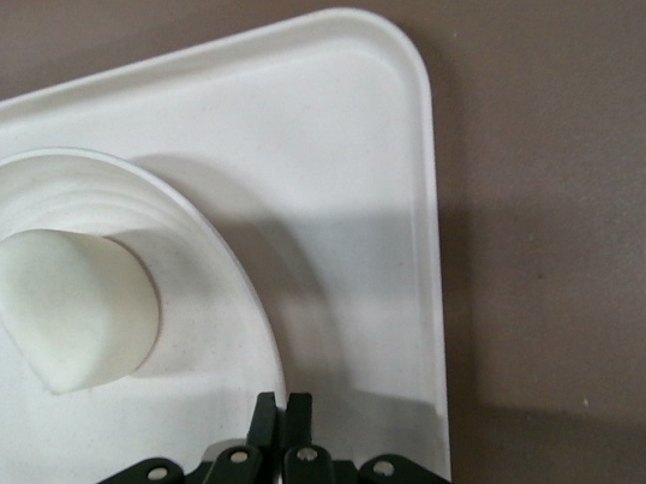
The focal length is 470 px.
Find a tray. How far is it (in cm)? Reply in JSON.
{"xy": [348, 187], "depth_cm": 16.5}
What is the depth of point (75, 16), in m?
0.22
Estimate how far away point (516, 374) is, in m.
0.14
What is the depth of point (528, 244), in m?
0.14
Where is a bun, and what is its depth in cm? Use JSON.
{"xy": [72, 308], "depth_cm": 15.5}
